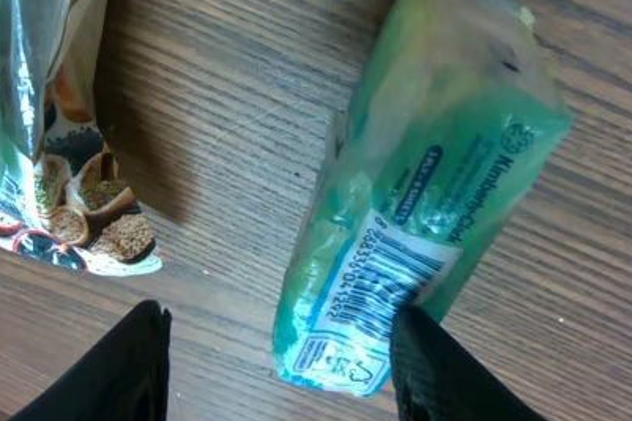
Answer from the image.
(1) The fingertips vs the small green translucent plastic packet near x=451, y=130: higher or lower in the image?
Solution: lower
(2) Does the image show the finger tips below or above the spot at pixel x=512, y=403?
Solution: above
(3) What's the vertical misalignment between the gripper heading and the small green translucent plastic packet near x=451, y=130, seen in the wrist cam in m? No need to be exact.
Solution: up 0.04
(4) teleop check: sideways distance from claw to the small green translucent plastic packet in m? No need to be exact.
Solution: right 0.02
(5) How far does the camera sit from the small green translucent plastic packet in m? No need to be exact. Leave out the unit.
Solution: 0.07
